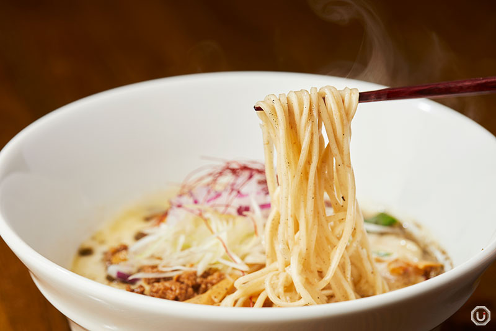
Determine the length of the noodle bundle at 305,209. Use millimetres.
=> approximately 100 mm
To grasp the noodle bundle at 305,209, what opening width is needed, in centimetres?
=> approximately 4.0 cm
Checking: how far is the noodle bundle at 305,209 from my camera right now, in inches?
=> approximately 14.5 in
